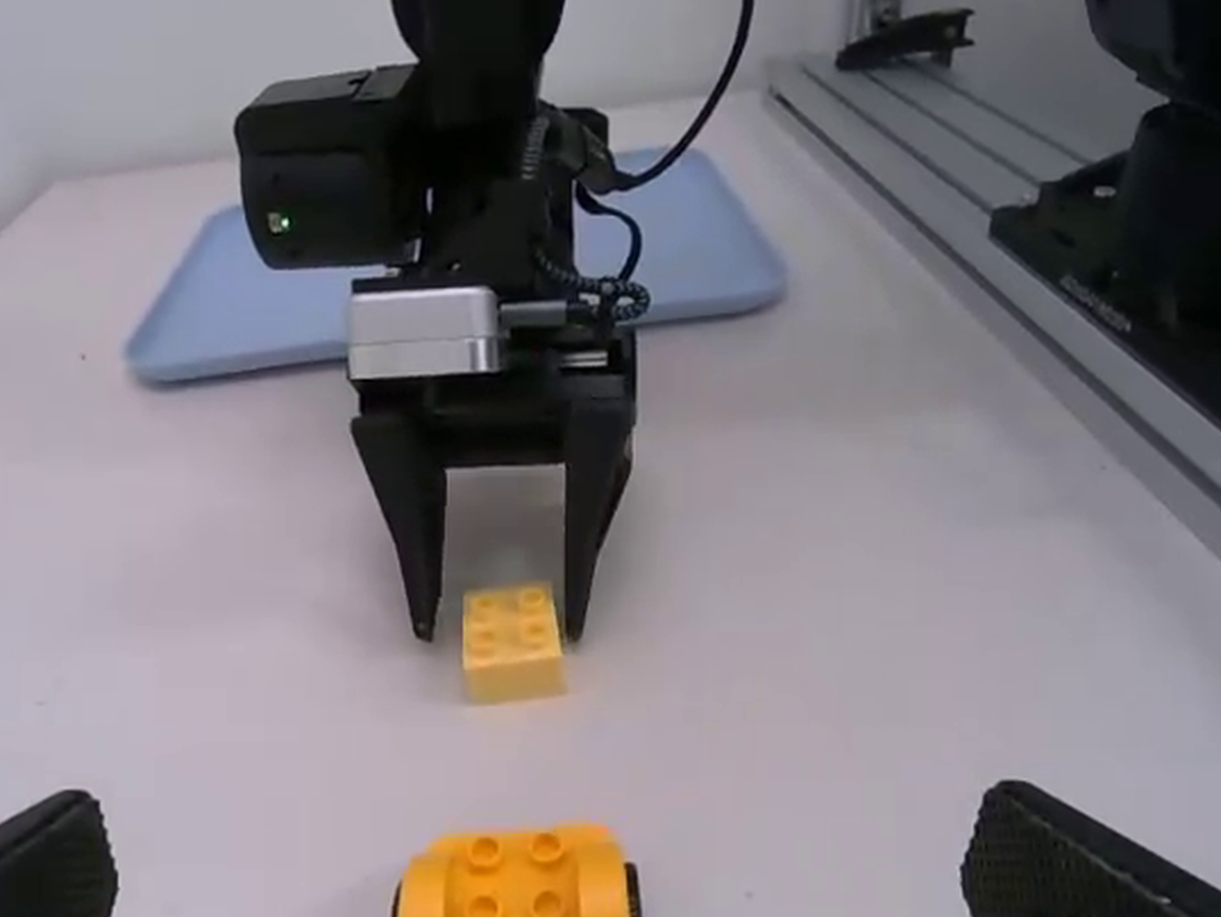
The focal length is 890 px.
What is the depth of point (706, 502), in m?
0.37
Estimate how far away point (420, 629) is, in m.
0.31
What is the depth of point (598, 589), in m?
0.34
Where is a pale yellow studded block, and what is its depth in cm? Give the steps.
Location: (509, 625)
Edge pixels: (504, 588), (517, 700)
Apparent span = √((517 − 504)² + (700 − 588)²) = 113 px
Actual span ≈ 4.0 cm
Distance from the camera = focal length × actual span / apparent span = 890 × 4.0 / 113 = 31.5 cm
